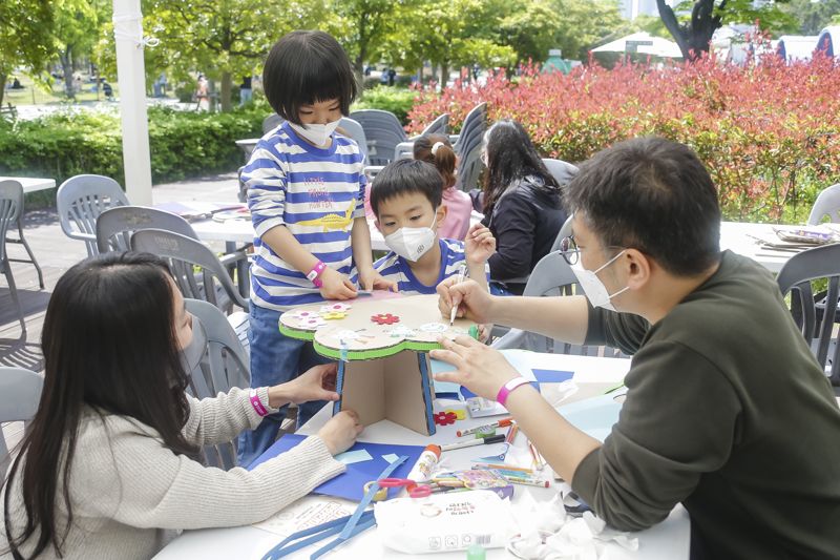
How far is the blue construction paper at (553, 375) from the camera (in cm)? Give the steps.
Opposite edges: (533, 374), (574, 374)
Physical span: about 10.9 cm
Span in the image = 574 - 533 = 41 px
Focal length: about 790 px
Distance = focal length * physical span / span in the image = 790 * 10.9 / 41 = 210.0 cm
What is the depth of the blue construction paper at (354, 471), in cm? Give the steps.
Opposite edges: (255, 460), (407, 475)
Physical span: about 31.4 cm
Span in the image = sqrt((407 - 255)^2 + (475 - 460)^2) = 153 px
Distance = focal length * physical span / span in the image = 790 * 31.4 / 153 = 162.1 cm
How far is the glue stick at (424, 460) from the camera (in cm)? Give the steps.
Opposite edges: (438, 445), (415, 481)
Physical span: about 8.6 cm
Span in the image = sqrt((438 - 415)^2 + (481 - 445)^2) = 43 px
Distance = focal length * physical span / span in the image = 790 * 8.6 / 43 = 158.0 cm
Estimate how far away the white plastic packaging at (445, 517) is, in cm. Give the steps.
Opposite edges: (377, 529), (513, 515)
Physical span: about 23.5 cm
Span in the image = sqrt((513 - 377)^2 + (529 - 515)^2) = 137 px
Distance = focal length * physical span / span in the image = 790 * 23.5 / 137 = 135.5 cm
